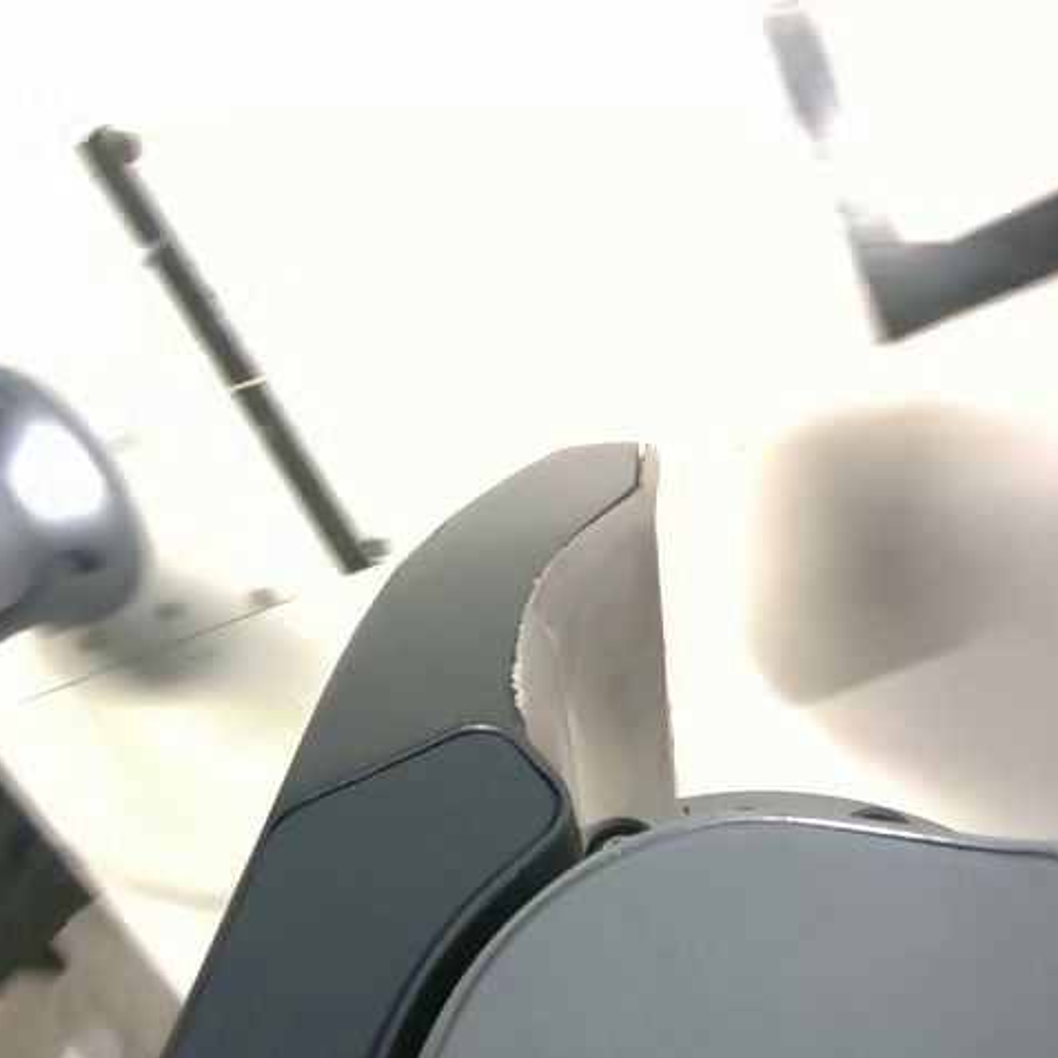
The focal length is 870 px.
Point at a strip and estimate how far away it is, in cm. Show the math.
Location: (225, 342)
Opposite edges: (98, 128), (368, 567)
Size in pixels = √((368 − 98)² + (567 − 128)²) = 515 px
Actual size ≈ 15.0 cm
Depth = focal length × actual size ÷ size in pixels = 870 × 15.0 ÷ 515 = 25.3 cm
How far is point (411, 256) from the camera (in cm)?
23.1
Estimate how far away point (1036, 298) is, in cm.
18.3
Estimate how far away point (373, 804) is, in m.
0.07
